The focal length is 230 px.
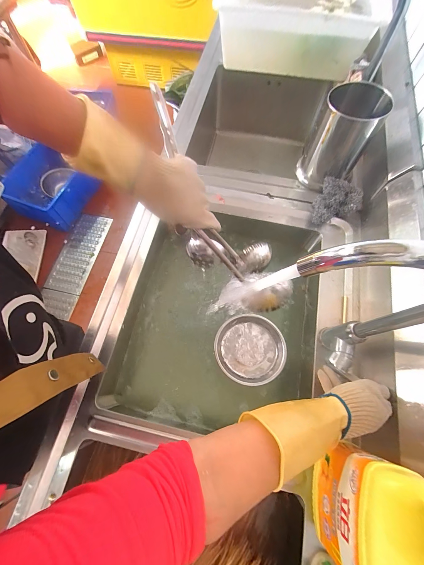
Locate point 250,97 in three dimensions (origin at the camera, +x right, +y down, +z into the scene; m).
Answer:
(0.146, -0.714, 0.960)

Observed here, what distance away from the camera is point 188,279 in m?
0.62

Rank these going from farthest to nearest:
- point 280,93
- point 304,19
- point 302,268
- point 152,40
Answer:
1. point 152,40
2. point 280,93
3. point 304,19
4. point 302,268

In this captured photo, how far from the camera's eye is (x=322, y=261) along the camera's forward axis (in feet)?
0.76

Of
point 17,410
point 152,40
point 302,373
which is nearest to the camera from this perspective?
point 17,410

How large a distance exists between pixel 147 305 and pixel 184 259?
0.557 feet

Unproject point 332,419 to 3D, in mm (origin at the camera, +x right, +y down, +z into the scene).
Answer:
(153, 179, 283)

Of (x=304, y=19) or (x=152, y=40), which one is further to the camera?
(x=152, y=40)

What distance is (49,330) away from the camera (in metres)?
0.28

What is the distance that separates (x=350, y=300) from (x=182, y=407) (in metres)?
0.44

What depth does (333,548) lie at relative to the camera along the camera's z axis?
272mm

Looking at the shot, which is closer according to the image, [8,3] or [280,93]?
[280,93]

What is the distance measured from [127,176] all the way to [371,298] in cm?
53.1

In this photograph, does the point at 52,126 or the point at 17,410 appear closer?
the point at 17,410

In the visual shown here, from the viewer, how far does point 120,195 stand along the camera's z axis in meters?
1.57

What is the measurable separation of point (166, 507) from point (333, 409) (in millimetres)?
244

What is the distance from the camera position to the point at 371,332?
14.29 inches

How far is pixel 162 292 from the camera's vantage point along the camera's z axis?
0.60 meters

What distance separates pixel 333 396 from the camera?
32.5 cm

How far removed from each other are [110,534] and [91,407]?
0.31 metres

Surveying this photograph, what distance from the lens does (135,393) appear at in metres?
0.50

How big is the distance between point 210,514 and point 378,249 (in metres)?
0.28

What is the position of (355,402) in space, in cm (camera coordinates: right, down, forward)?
(20.1, 17.2, 31.1)
